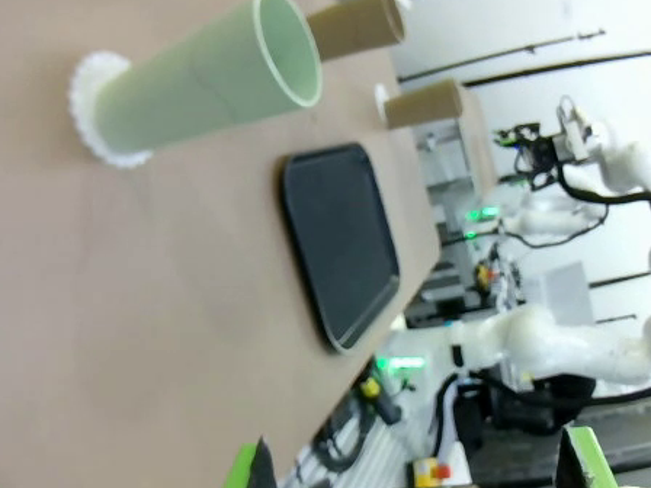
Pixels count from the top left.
For the log: distance between the surface at 573,13 and the surface at 612,58?
Options: 0.48m | 0.23m | 1.00m
0.48m
For the log: distance between the surface at 523,285 and the surface at 138,286?
Options: 2.76m | 5.75m
2.76m
For the log: distance between the surface at 480,250 and the surface at 162,369?
Options: 2.39m | 1.24m | 0.65m
2.39m
